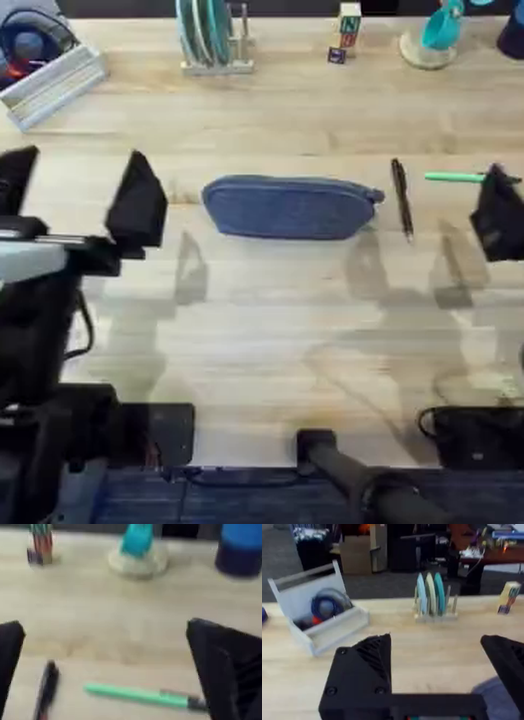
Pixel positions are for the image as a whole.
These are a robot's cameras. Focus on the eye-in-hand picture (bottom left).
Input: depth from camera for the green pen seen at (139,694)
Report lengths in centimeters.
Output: ~40.1 cm.
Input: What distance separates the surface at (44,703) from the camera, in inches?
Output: ~15.3 in.
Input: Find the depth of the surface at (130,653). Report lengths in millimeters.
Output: ~455 mm.
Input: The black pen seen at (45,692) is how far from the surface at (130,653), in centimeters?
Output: ~11.6 cm.
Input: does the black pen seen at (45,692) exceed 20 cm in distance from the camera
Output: Yes.
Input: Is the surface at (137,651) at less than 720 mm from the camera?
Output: Yes.
